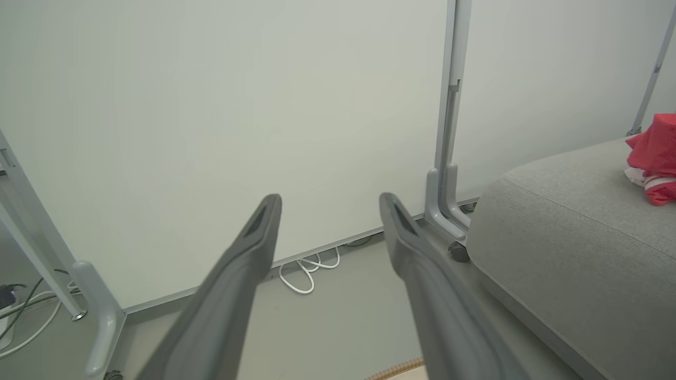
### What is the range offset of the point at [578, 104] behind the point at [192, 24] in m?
0.496 m

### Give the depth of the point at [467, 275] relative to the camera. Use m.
0.716 m

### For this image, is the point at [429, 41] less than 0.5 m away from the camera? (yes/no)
no

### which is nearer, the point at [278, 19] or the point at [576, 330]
the point at [576, 330]

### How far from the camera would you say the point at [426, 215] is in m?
0.884 m

